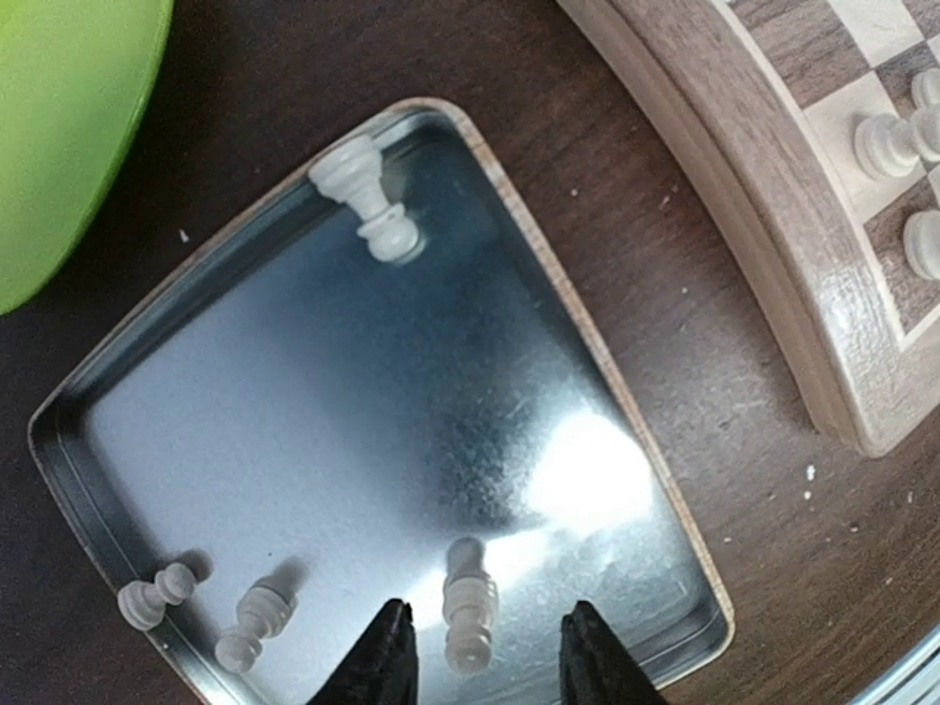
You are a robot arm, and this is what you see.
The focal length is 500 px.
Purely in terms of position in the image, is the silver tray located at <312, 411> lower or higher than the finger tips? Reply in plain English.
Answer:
The silver tray located at <312, 411> is higher in the image.
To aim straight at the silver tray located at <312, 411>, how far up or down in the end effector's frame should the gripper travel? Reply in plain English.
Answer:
In the gripper frame, the vertical correction needed to align with the silver tray is 1.0 in up.
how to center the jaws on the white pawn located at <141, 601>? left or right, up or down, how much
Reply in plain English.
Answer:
Pointing the fingers straight at the white pawn located at <141, 601> calls for a shift of 4.3 in to the left and 1.1 in down.
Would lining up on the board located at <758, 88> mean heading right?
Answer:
yes
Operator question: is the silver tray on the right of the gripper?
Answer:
no
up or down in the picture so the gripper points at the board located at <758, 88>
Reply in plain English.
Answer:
In image space, the end effector points at the board located at <758, 88> after moving up.
